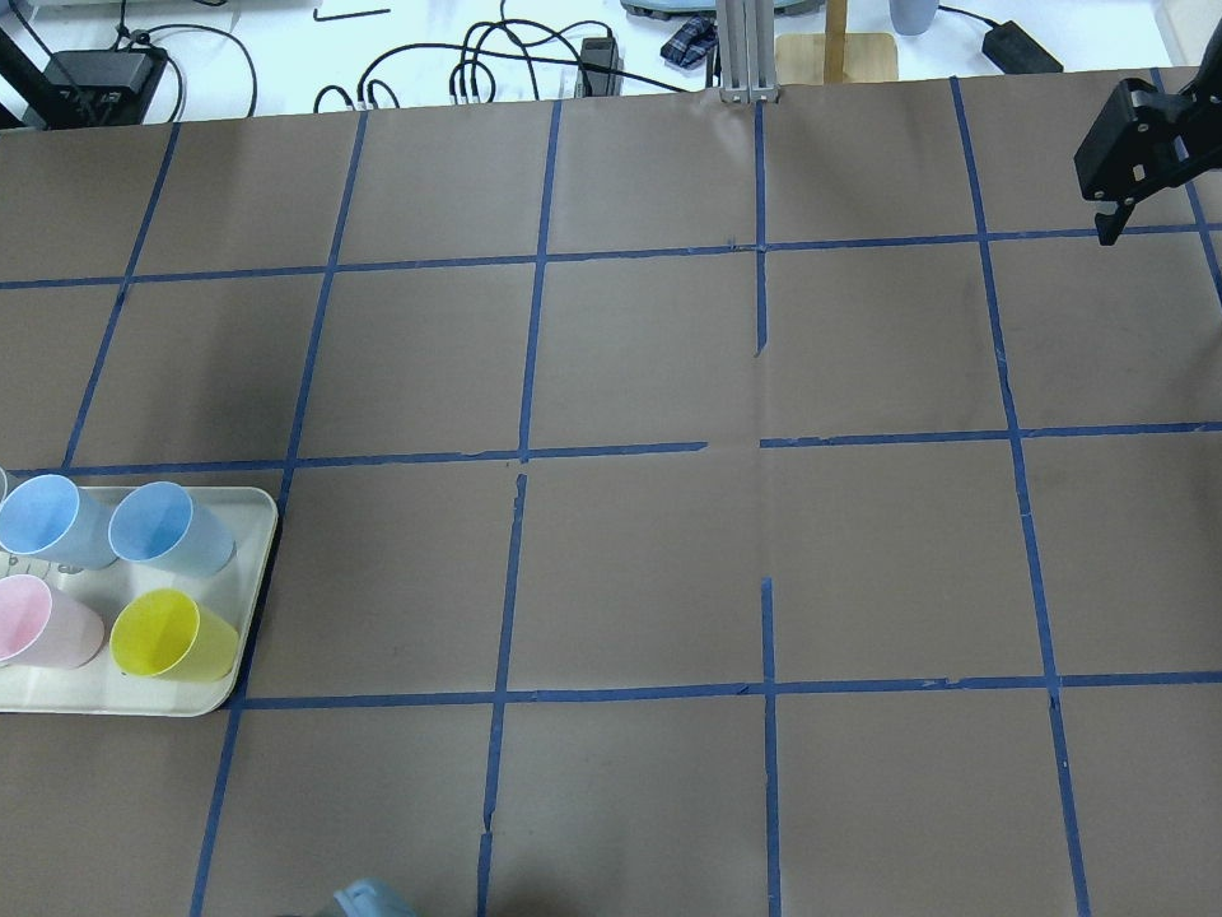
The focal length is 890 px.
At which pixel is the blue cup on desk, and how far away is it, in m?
(910, 17), 1.181 m
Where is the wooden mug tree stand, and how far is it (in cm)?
(835, 55), 113.7 cm
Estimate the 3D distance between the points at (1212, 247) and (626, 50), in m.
0.793
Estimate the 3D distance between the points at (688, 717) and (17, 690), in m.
0.622
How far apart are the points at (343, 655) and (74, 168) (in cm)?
75.7
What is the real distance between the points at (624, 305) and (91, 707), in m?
0.623
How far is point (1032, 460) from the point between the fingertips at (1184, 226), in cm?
37.3
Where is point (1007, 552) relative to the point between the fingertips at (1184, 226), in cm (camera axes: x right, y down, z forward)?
-1.2, 22.2, 30.7
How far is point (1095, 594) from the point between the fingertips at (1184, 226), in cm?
39.1
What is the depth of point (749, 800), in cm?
74.6
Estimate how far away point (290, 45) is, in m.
1.281
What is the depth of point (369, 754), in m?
0.777
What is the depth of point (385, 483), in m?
0.893
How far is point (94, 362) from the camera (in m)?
0.975
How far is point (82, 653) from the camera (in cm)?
81.5
